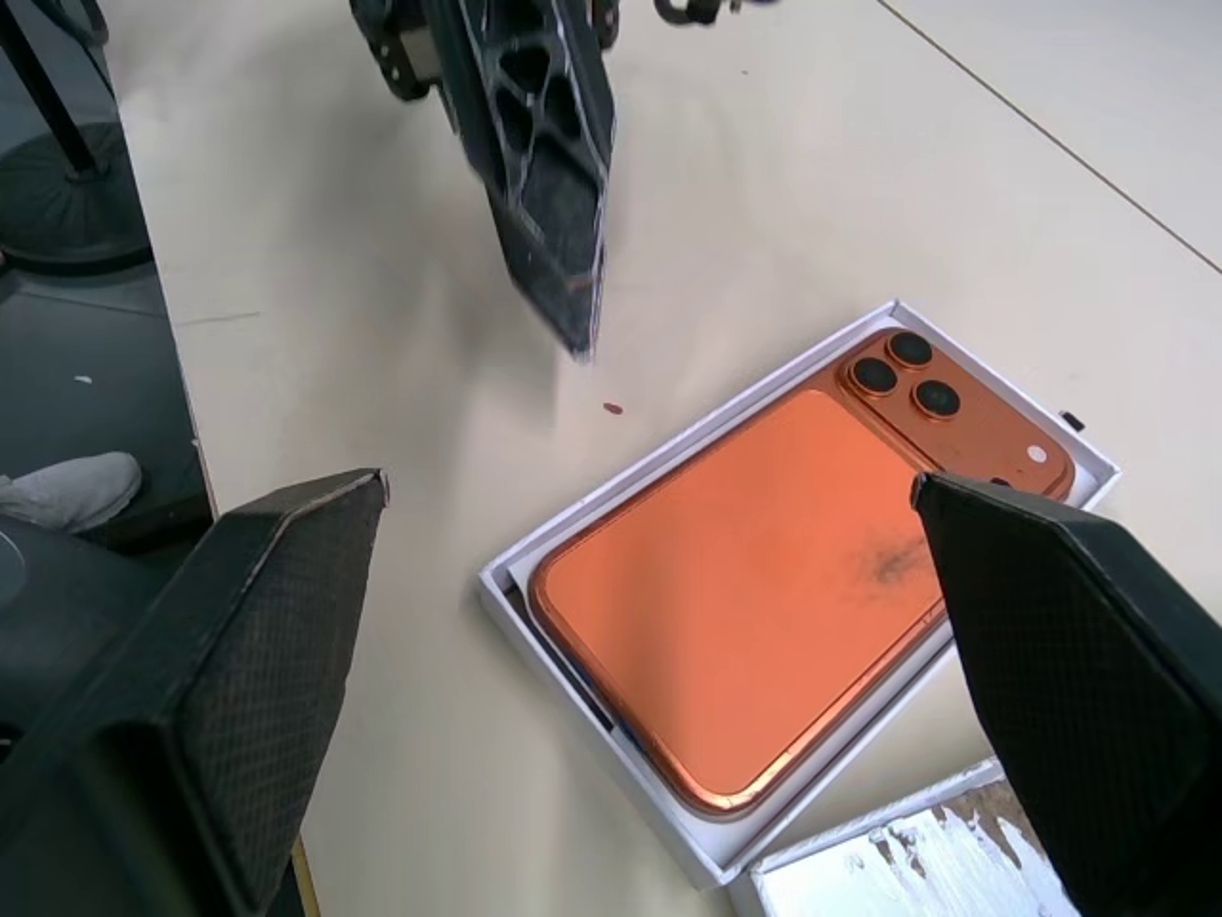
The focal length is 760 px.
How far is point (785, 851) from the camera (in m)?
0.17
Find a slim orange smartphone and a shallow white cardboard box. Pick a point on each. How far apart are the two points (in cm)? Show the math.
Slim orange smartphone: at (739, 602), depth ≈ 20.5 cm
Shallow white cardboard box: at (711, 849), depth ≈ 17.6 cm
Offset across the image ≈ 5.4 cm
Depth offset = 20.5 - 17.6 = 2.9 cm
Total distance = √(offset across the image² + depth offset²) = √(5.4² + 2.9²) = 6.1 cm
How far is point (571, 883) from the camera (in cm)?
17.6
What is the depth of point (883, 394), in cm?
24.3
